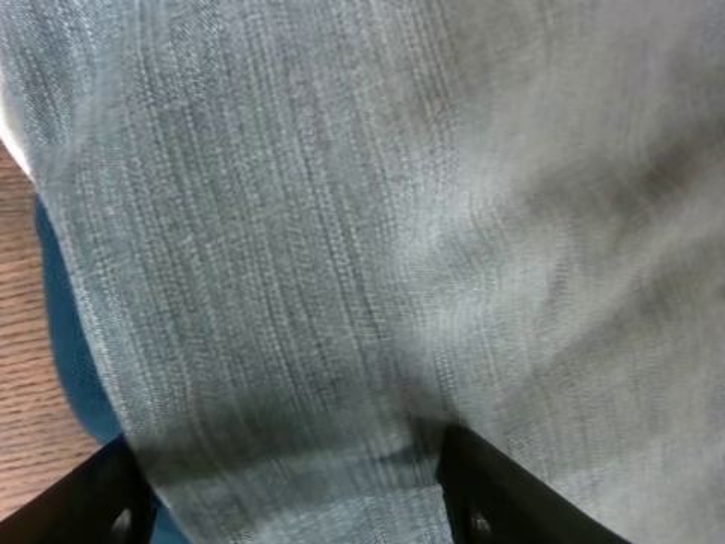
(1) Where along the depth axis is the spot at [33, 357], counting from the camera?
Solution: About 11.5 cm from the camera.
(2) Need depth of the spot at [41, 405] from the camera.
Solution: It's about 11.8 cm away.
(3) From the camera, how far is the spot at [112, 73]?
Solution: The depth is 7.9 cm.
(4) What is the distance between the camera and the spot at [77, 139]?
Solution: I'd estimate 8.0 cm.
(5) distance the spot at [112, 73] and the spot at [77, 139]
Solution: Looks like 1.3 cm.
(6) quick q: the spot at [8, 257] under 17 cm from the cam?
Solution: Yes
